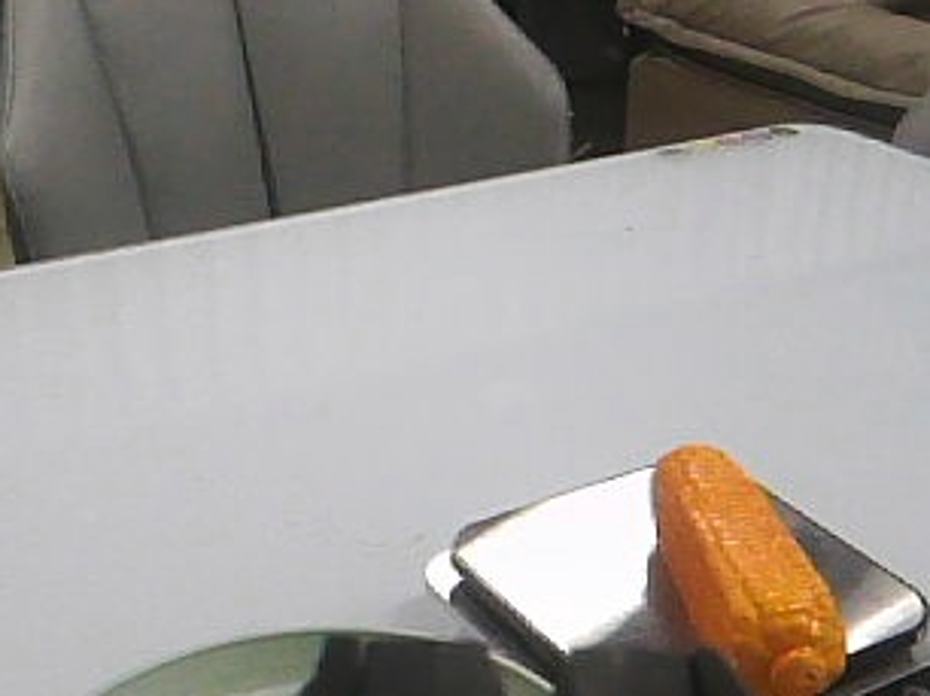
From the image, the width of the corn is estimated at 4.3 cm.
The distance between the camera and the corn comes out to 47.6 cm.
